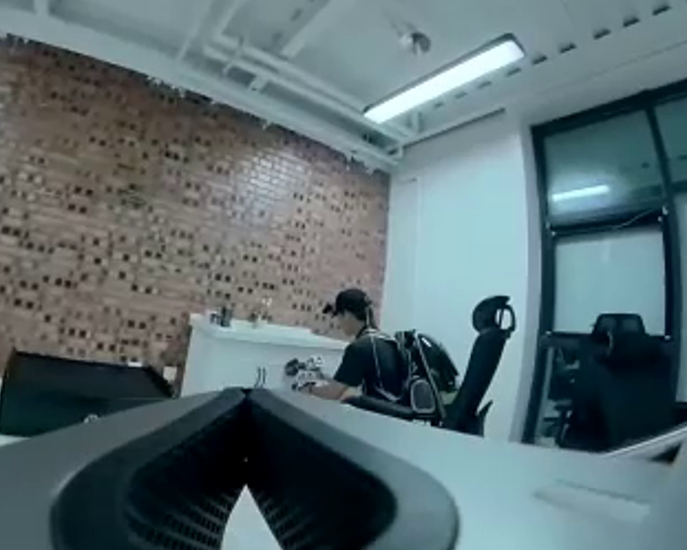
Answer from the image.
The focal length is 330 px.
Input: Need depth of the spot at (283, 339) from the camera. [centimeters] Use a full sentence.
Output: The depth of the spot at (283, 339) is 203.1 cm.
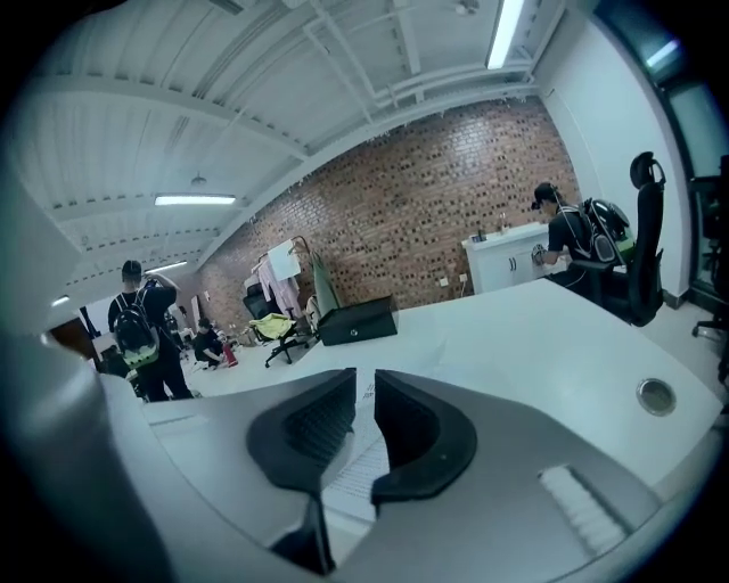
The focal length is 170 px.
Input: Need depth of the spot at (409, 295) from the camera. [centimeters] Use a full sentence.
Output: The depth of the spot at (409, 295) is 224.1 cm.
